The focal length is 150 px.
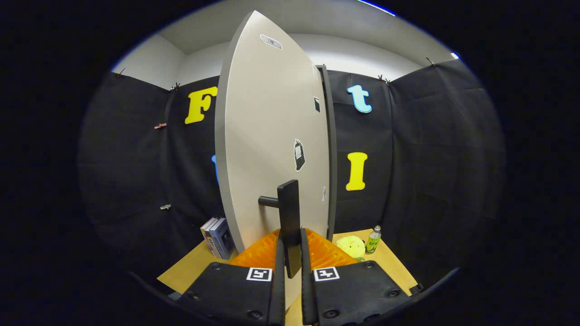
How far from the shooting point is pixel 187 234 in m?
0.757

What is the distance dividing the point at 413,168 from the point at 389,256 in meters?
0.668

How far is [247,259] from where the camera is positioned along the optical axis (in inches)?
3.48

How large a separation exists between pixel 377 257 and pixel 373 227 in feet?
1.807

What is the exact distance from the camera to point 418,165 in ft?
2.379

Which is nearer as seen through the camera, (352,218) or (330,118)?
(330,118)

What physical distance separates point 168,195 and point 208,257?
1.750 feet

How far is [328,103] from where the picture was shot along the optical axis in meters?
0.416

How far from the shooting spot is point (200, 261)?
19.93 inches

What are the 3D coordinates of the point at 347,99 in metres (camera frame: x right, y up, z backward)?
(0.370, 0.546, -0.873)

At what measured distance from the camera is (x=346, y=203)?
39.08 inches

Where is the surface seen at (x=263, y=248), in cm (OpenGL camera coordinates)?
(-2.5, -7.7, -10.7)

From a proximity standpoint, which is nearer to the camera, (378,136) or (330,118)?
(330,118)

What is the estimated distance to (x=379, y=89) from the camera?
0.875 metres

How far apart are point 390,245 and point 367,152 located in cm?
90.8

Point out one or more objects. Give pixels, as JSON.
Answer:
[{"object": "cabinet door", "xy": [272, 136]}]

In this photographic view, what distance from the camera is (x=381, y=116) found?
0.906 metres

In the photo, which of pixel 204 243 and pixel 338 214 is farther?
pixel 338 214
